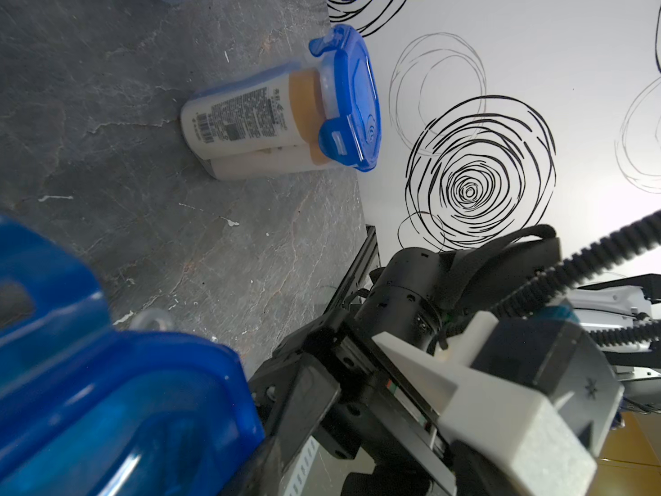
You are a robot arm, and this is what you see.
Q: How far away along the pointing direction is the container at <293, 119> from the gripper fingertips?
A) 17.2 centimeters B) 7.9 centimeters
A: A)
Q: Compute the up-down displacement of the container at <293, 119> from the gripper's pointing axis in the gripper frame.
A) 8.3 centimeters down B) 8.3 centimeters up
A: B)
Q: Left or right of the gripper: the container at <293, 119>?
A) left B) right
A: A)
